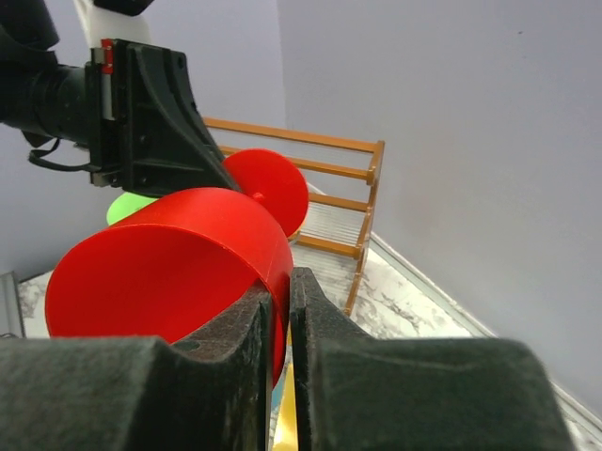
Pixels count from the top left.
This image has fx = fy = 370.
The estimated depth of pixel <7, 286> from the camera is 80 cm.
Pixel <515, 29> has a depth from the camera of 48 cm.
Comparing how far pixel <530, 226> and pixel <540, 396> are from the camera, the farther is pixel <530, 226>.
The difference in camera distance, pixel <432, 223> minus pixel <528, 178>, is 20 cm.
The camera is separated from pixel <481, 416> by 3 cm.
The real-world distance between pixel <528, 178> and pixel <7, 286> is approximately 103 cm.
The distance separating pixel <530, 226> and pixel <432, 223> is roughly 19 cm.
